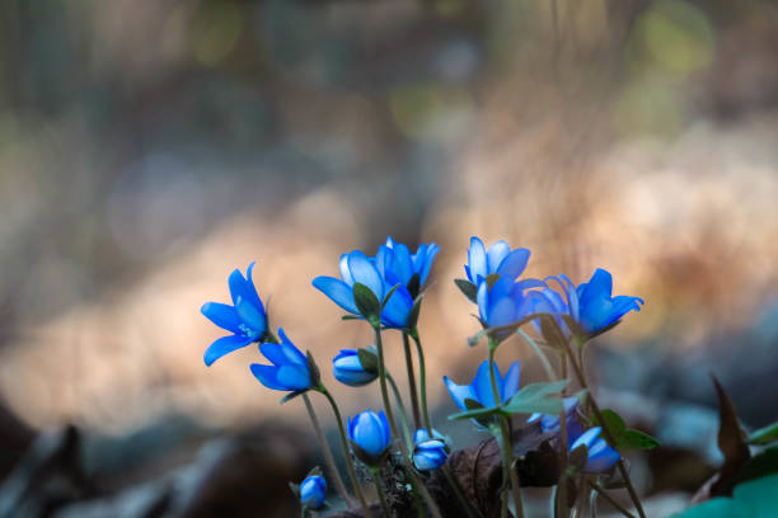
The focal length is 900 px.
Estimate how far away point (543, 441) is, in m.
0.21
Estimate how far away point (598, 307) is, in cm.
20.3
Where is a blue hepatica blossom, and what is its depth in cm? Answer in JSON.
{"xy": [590, 302], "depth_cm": 20.4}
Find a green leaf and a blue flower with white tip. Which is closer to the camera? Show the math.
Green leaf: pixel (538, 399), depth ≈ 19.0 cm
Blue flower with white tip: pixel (237, 316), depth ≈ 22.1 cm
Depths: 19.0 < 22.1
Answer: green leaf
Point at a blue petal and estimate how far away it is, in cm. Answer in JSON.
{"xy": [224, 347], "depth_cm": 21.4}
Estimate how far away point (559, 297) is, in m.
0.21
